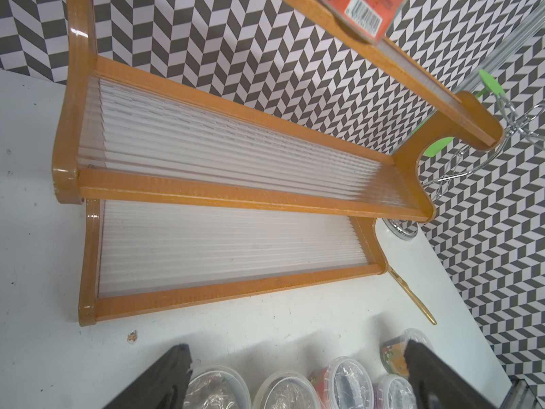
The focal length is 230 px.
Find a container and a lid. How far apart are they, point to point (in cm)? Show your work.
Container: pixel (285, 391), depth ≈ 25.0 cm
Lid: pixel (394, 394), depth ≈ 31.4 cm
Offset in the image plane ≈ 15.7 cm
Depth offset = 31.4 - 25.0 = 6.4 cm
Straight-line distance = √(offset in the image plane² + depth offset²) = √(15.7² + 6.4²) = 17.0 cm
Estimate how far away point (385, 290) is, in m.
0.506
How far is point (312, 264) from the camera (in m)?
0.428
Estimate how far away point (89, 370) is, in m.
0.222
